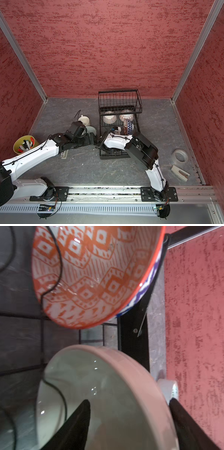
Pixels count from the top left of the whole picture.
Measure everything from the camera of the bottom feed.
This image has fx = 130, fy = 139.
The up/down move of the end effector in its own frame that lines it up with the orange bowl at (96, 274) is 0.081 m up.
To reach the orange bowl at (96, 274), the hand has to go left.
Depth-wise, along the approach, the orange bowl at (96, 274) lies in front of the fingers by 0.088 m.
